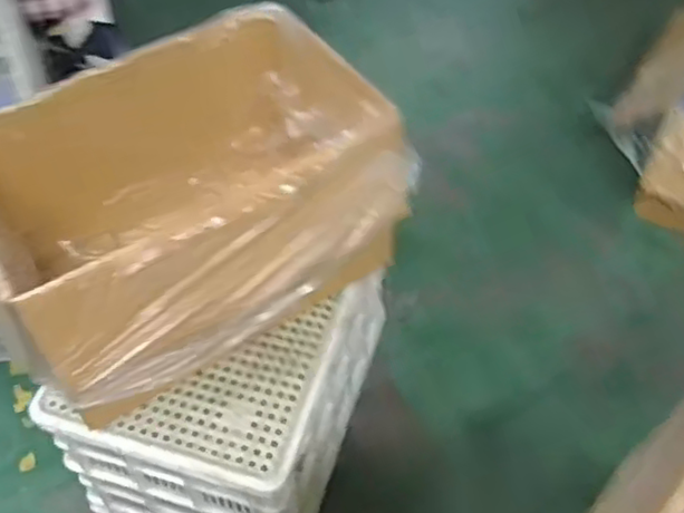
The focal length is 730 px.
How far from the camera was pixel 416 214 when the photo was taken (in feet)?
6.28

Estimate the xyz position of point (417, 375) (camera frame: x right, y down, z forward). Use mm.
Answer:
(192, 301, 1865)

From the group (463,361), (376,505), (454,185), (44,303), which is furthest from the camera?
(454,185)

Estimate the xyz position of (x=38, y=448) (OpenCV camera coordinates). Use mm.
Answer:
(-680, 432, 1628)

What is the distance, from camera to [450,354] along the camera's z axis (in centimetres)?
187.6

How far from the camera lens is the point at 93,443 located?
1.27m

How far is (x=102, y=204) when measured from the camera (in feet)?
4.57

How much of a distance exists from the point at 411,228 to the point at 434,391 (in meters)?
0.42

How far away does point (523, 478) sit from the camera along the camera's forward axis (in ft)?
5.15

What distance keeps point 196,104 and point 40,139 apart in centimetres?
29.0

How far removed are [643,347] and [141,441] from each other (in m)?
1.49

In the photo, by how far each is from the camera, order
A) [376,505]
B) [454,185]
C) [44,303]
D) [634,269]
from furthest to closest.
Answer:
[454,185] → [634,269] → [376,505] → [44,303]

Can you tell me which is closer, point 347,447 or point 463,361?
point 347,447

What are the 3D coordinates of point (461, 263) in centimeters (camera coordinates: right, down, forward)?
(30.7, 1.9, 190.3)

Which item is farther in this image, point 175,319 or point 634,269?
point 634,269

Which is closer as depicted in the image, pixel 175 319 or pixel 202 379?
pixel 175 319

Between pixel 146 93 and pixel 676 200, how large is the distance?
51.21 inches

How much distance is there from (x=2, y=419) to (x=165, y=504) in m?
0.55

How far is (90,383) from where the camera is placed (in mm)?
1058

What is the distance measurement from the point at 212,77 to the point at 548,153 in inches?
47.79

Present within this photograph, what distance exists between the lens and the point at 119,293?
39.60 inches

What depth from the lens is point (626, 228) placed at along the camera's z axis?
2.05 m

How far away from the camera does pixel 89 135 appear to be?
51.81 inches
